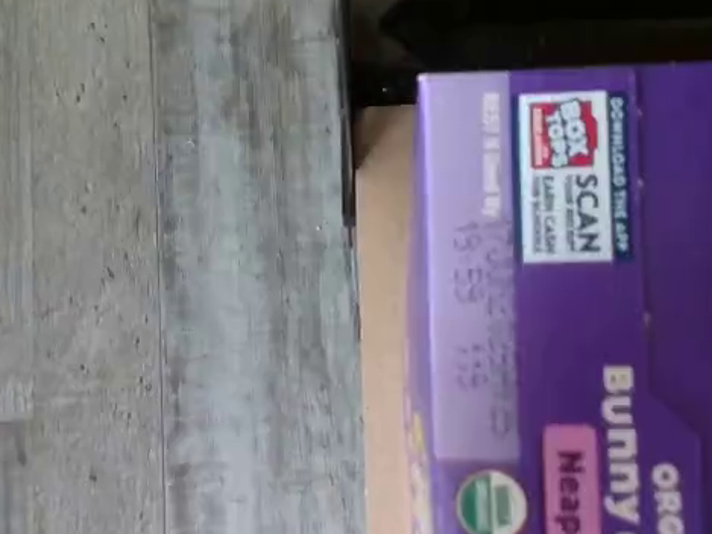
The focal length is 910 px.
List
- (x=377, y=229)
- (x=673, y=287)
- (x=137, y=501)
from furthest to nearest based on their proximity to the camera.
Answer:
(x=137, y=501)
(x=377, y=229)
(x=673, y=287)

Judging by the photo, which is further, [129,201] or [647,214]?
[129,201]

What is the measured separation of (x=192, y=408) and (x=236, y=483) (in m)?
0.038

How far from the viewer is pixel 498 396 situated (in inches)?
5.12

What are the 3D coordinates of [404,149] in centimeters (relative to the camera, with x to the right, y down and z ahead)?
(1.8, -4.3, 34.2)

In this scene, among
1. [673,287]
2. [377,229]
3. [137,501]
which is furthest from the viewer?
[137,501]

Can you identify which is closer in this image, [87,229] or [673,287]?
[673,287]

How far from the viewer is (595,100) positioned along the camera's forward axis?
0.135 meters

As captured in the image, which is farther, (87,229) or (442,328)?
(87,229)

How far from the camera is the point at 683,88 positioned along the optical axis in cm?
13.6

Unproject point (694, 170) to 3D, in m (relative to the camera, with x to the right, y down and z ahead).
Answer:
(0.048, -0.014, 0.134)

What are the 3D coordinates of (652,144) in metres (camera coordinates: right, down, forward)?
(0.042, -0.017, 0.134)

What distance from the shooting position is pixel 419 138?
0.467 ft

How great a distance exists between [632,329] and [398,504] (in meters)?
0.209

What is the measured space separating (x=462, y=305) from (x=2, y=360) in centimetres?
32.2

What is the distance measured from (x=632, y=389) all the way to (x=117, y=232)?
31.9 centimetres

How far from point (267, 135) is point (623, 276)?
303 millimetres

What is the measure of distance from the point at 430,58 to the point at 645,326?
0.187 m

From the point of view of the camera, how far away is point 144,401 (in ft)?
1.313

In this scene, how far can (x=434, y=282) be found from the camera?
13.4cm

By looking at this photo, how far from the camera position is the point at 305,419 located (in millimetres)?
400

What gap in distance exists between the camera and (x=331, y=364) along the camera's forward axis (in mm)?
404

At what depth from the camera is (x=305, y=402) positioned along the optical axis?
40.1 centimetres
